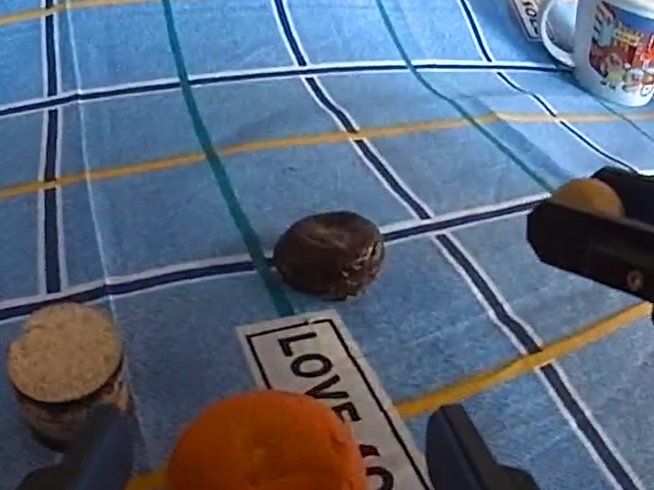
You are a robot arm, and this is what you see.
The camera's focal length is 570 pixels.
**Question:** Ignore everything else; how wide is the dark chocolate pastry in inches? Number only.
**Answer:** 1.4

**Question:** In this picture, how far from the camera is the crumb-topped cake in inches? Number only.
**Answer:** 5.5

